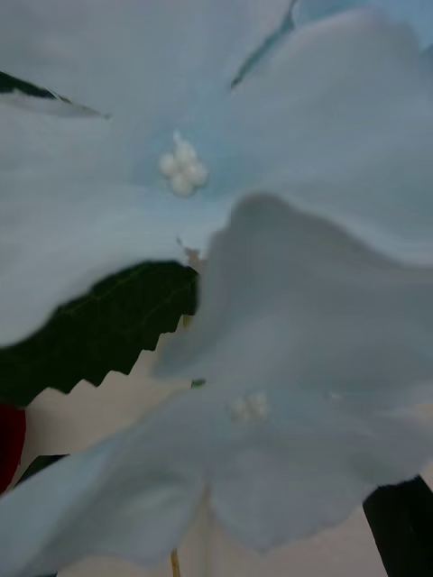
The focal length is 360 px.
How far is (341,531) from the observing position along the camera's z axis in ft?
0.484

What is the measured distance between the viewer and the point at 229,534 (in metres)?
0.149

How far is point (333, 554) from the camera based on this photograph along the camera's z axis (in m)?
0.149

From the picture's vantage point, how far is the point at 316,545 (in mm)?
149

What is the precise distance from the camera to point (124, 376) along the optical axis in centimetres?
14.5

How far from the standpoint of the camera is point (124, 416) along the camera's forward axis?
14.8cm

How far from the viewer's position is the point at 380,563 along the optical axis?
0.149 metres
